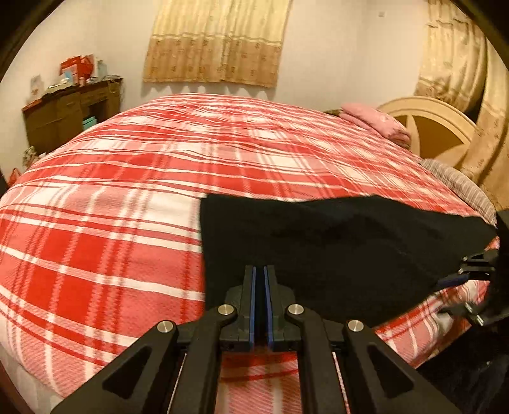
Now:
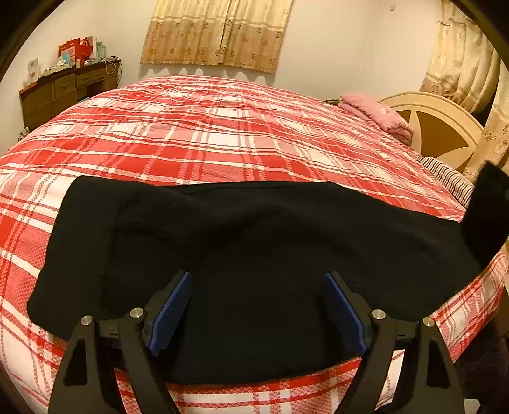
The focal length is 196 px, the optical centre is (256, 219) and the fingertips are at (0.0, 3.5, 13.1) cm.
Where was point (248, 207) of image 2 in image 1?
[348, 216]
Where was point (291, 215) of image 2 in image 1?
[369, 220]
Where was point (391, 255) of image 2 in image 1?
[421, 242]
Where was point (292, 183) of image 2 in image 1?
[353, 198]
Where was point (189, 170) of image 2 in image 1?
[281, 189]
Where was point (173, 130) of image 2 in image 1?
[238, 152]
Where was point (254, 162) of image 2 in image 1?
[320, 182]
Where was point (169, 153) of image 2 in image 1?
[253, 174]
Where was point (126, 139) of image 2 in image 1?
[201, 159]
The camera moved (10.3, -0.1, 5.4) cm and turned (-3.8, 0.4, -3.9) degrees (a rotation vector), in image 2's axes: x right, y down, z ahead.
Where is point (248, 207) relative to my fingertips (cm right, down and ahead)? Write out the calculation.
Same point in image 1: (348, 216)
Lens distortion: too large to triangulate
Depth: about 14.0 cm
Right of the camera = (x - centre x) * depth / focal length = (248 - 256) * 14.0 / 196 = -0.6 cm
Down from the camera = (y - centre y) * depth / focal length = (207 - 219) * 14.0 / 196 = -0.9 cm
Offset = (right, down, depth) - fingertips = (-0.6, -0.9, 14.0) - (0.0, 3.5, 13.1) = (-0.6, -4.4, 0.9) cm
Would the fingertips close on that exact spot? no
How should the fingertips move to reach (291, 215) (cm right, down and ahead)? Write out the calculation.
Same point in image 1: (369, 220)
Lens distortion: too large to triangulate
Depth: about 14.6 cm
Right of the camera = (x - centre x) * depth / focal length = (291 - 256) * 14.6 / 196 = 2.6 cm
Down from the camera = (y - centre y) * depth / focal length = (215 - 219) * 14.6 / 196 = -0.3 cm
Offset = (right, down, depth) - fingertips = (2.6, -0.3, 14.6) - (0.0, 3.5, 13.1) = (2.6, -3.8, 1.5) cm
Would the fingertips close on that exact spot? no
